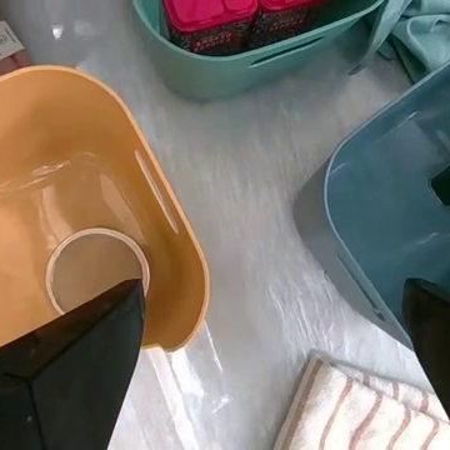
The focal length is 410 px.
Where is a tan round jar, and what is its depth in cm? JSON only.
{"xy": [96, 270], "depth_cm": 24.0}
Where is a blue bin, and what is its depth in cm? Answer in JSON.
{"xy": [396, 225], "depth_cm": 39.3}
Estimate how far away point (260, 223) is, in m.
0.37
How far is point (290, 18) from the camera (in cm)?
31.8
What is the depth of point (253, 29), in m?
0.32
